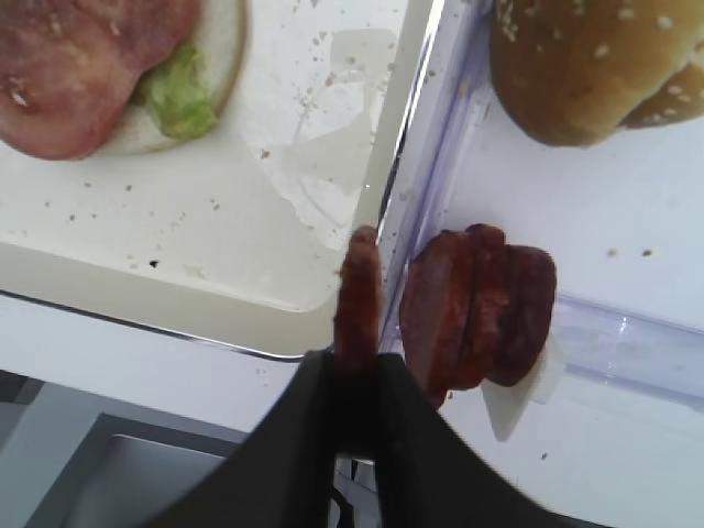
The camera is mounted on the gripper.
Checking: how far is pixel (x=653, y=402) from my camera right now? 24.0 cm
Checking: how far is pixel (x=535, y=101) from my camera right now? 13.3 cm
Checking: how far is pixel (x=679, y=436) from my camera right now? 24.5 cm
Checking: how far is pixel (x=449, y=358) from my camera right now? 16.8 cm
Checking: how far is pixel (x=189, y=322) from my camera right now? 22.0 cm
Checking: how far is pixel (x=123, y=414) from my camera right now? 46.0 cm
